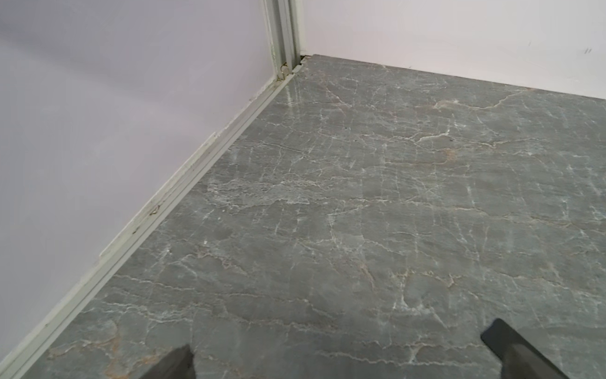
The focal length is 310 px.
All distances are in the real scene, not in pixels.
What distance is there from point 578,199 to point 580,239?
4.5cm

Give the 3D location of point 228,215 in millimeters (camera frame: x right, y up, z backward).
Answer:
(-61, -21, -279)

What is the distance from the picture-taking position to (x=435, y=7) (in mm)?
371

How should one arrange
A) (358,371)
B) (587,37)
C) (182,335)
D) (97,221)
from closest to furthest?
(358,371) → (182,335) → (97,221) → (587,37)

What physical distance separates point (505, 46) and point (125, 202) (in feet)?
1.481

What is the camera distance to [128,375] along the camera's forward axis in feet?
0.664

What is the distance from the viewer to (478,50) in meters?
0.381

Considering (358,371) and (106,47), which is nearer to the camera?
(358,371)

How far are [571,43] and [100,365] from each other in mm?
528

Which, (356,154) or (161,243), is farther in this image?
(356,154)

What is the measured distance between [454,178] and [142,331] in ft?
0.879

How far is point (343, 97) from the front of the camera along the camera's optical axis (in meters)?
0.386

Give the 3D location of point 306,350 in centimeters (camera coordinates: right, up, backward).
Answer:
(0.4, -9.3, -19.6)

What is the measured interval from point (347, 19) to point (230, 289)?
0.362 metres

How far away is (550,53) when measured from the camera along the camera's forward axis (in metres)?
0.349

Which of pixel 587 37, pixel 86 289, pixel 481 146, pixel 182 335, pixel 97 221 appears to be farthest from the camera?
pixel 587 37

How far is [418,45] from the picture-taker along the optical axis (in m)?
0.406

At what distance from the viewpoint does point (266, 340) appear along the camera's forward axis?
0.667ft

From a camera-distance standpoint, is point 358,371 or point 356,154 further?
point 356,154

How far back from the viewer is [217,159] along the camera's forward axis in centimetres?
33.3

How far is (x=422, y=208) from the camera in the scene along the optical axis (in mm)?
257

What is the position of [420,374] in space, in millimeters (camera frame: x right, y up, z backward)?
(70, -102, -177)

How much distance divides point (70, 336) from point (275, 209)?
15.6 cm
